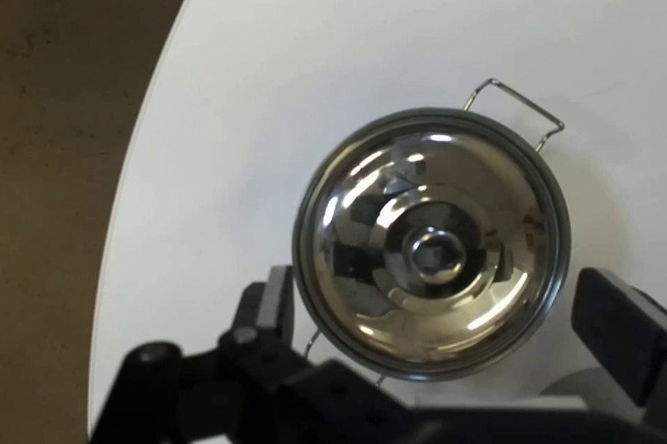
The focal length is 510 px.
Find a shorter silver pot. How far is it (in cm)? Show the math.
Location: (433, 237)
Edge pixels: (398, 112), (487, 365)
Size in the image = √((487 - 398)² + (365 - 112)²) = 268 px
Real size ≈ 9.7 cm
Depth = focal length · real size / size in the image = 510 · 9.7 / 268 = 18.5 cm
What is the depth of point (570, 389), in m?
0.223
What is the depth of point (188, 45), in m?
0.224
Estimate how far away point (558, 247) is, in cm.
18.3
